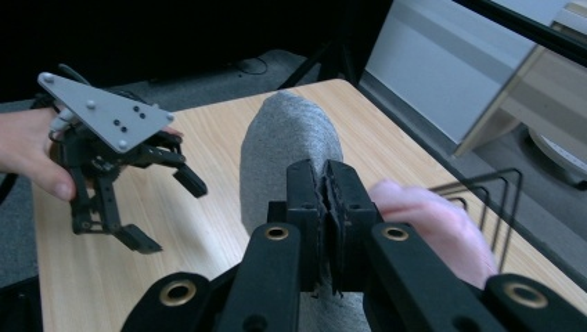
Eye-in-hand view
**Question:** Tell me how far it is between the spot at (x=198, y=284) and the spot at (x=184, y=74). I need it in millimetres. Tell me briefly.
**Answer:** That's roughly 1662 mm.

**Question:** How much more remote from the camera is the spot at (x=170, y=79) than the spot at (x=198, y=284)? I need it in millimetres. Tell me briefly.
**Answer:** Just about 1517 mm.

**Question:** Distance of the spot at (x=512, y=249) from the lens? I need it in millimetres. Tell me briefly.
**Answer:** That's 444 mm.

**Question:** Check: the spot at (x=133, y=136) nearer than 400 mm to camera? Answer yes or no.
**Answer:** Yes

**Question:** Tell me the distance from the viewpoint to the spot at (x=184, y=74). I need it in millimetres. Tell me briefly.
**Answer:** Close to 1549 mm.

**Question:** What's the distance from my viewpoint to the spot at (x=463, y=62)? I need it in millimetres. Tell me briefly.
**Answer:** Estimated at 1327 mm.

